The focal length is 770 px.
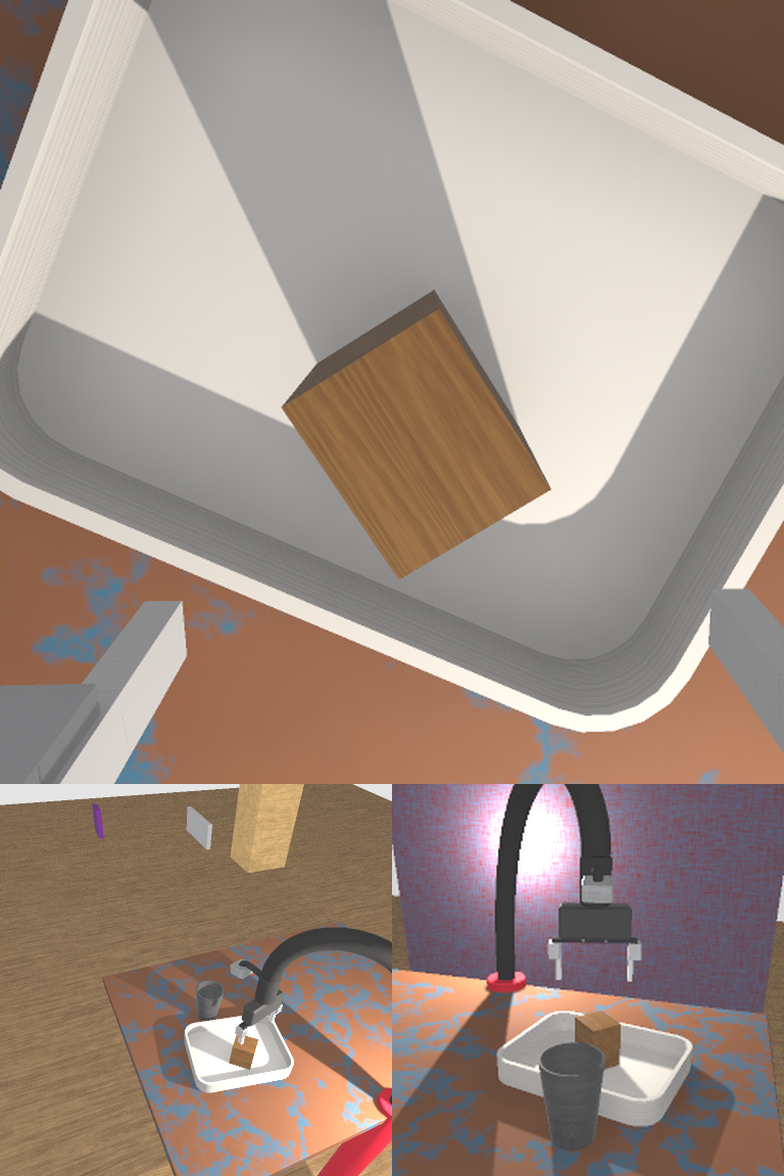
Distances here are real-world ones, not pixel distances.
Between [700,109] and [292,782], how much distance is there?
29.2 cm

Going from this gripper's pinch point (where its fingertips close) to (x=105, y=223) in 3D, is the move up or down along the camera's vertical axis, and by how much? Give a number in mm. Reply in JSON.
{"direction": "up", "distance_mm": 103}

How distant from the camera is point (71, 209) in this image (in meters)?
0.271

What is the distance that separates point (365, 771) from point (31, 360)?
0.206 meters

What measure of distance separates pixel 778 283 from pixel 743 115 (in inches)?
2.36

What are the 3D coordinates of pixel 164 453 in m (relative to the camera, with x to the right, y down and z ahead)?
(-0.083, 0.023, 0.289)

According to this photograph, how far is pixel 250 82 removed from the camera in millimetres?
261

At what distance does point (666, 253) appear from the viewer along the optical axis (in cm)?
26.7

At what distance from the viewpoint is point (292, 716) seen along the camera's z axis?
0.312 m

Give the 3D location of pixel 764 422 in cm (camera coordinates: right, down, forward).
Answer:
(13.6, 1.1, 27.3)

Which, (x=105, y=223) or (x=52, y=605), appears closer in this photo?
(x=105, y=223)

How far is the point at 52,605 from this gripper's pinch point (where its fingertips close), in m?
0.212

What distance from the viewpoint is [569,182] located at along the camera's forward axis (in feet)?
0.865

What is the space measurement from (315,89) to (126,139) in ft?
0.218

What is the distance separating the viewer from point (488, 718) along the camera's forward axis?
1.014ft

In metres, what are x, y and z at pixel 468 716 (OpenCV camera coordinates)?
(0.031, 0.131, 0.309)

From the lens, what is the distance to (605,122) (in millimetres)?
259

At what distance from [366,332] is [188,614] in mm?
132

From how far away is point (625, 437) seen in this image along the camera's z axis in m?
0.281

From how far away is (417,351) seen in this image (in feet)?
0.669

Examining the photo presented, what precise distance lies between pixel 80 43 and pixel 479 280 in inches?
5.60
